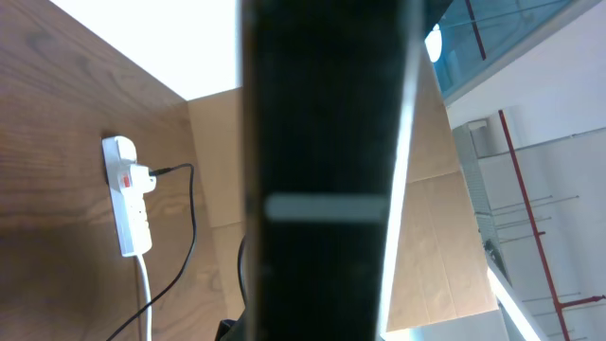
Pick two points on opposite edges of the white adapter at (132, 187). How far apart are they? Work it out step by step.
Real span ≈ 20.6 cm
Edge pixels: (124, 137), (144, 252)
Span in the image = √((144 - 124)² + (252 - 137)²) = 117 px
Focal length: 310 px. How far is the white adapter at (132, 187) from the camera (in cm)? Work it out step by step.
Distance = focal length · real span / span in the image = 310 · 20.6 / 117 = 54.6 cm
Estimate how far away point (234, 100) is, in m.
0.995
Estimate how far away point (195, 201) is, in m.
0.892
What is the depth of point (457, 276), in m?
0.893
